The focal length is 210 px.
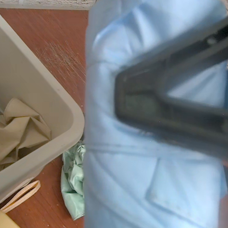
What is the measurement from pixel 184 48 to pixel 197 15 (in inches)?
0.57

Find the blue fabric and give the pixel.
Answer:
[149,180]

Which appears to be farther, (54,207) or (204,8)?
(54,207)

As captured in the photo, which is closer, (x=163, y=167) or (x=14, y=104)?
(x=163, y=167)

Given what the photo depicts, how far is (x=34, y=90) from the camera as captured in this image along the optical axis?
0.824 ft

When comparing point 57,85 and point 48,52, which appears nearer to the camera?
point 57,85

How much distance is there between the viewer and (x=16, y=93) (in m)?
0.274

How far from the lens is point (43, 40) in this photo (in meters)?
0.494

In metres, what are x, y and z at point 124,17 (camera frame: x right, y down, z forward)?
(0.004, -0.029, 0.068)

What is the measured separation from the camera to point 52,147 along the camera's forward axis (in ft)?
0.635

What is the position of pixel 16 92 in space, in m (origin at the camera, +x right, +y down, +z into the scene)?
(-0.116, -0.024, 0.273)

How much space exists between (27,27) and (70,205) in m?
0.384

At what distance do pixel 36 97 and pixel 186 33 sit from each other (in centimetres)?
21.8

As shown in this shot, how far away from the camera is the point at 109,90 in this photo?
68mm

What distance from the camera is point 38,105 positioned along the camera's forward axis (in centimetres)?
25.5

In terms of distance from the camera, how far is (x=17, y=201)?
28.4 cm

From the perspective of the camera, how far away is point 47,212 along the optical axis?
11.74 inches
